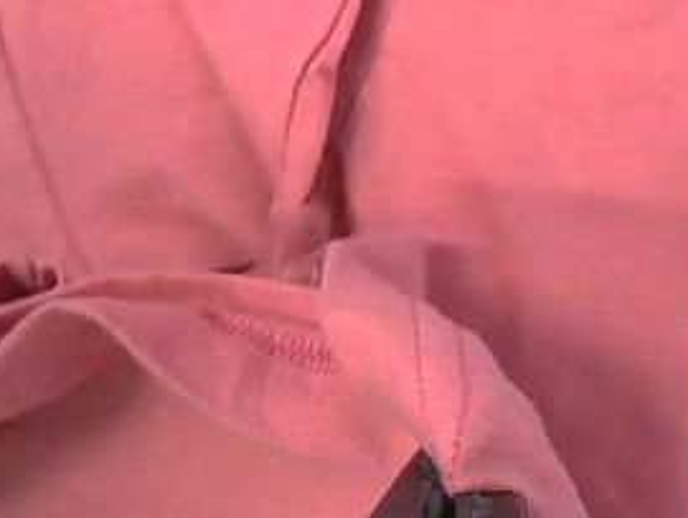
Judging by eye, the spot at <31, 52> is 26.5 cm from the camera.
Looking at the spot at <52, 156> and the spot at <445, 382>, the camera sits closer to the spot at <445, 382>.
The depth of the spot at <618, 148> is 21.8 cm.
Behind the spot at <250, 344>, at a greater camera distance, sits the spot at <67, 217>, by 8.1 cm.
